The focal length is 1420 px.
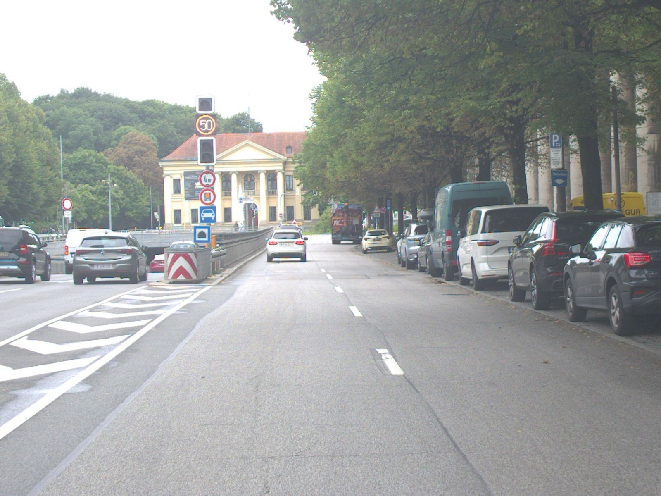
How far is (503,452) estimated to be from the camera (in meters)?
9.54

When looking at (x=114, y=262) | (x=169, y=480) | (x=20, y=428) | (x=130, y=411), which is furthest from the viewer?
(x=114, y=262)

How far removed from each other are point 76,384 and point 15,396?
0.98 meters

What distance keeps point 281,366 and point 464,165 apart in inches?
1939

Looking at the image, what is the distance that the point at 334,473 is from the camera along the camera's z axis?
872cm

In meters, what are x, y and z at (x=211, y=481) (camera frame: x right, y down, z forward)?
(-0.71, 1.39, 8.50)

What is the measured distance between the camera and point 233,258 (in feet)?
156

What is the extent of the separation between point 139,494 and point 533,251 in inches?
725

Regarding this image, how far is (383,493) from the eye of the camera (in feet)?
26.4

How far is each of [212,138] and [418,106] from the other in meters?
18.1

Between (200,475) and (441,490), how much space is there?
1.49 meters

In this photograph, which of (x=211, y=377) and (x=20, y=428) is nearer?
(x=20, y=428)

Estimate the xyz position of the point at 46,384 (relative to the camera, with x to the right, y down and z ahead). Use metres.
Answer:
(-2.77, 1.32, 13.80)

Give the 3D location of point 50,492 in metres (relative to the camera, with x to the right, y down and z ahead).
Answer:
(-1.60, 1.38, 8.07)

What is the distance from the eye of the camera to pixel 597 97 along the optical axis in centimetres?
2936

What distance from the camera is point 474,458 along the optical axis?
9.28 metres

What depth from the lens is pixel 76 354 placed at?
1706 centimetres

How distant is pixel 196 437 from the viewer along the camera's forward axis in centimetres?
1015

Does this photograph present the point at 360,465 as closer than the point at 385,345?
Yes

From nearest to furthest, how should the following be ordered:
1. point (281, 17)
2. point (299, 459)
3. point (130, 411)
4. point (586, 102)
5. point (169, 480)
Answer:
point (169, 480)
point (299, 459)
point (130, 411)
point (281, 17)
point (586, 102)

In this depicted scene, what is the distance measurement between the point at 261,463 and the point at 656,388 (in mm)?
5449

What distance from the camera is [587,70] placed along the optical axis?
29.3 metres
